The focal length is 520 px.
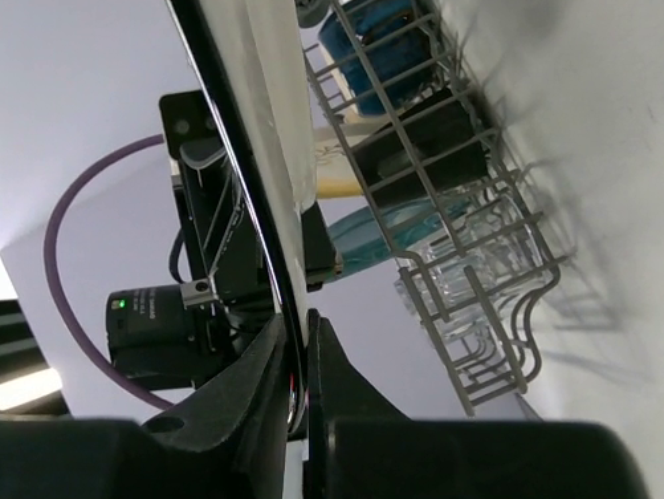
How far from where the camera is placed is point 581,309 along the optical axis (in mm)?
336

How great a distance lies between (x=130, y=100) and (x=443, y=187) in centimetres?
59.2

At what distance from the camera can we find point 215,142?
0.272m

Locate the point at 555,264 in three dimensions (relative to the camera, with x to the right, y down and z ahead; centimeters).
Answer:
(12.8, 0.9, 29.9)

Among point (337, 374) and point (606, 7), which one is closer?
point (337, 374)

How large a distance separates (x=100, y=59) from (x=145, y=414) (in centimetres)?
72.5

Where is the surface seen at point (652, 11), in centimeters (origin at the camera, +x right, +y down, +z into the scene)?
(8.7, -6.5, 14.3)

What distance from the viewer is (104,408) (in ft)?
3.552

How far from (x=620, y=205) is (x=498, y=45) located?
0.103 meters

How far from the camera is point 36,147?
0.770 meters

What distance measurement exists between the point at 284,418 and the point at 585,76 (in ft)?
0.550

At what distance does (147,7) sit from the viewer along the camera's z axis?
1.933 ft

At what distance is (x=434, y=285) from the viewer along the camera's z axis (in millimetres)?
303

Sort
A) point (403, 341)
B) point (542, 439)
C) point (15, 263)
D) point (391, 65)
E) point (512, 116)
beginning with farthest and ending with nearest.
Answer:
point (15, 263)
point (403, 341)
point (391, 65)
point (512, 116)
point (542, 439)

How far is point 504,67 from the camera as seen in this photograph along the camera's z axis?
0.892 ft

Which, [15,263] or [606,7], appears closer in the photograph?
[606,7]

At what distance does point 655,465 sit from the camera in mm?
335

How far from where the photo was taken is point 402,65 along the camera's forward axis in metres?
0.343

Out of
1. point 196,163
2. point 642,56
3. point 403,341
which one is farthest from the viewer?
point 403,341

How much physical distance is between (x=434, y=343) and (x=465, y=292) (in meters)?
0.040

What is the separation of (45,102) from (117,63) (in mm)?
111

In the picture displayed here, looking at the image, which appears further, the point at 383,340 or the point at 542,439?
the point at 383,340

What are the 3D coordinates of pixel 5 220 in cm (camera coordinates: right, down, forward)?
(-61.4, -5.4, 96.0)
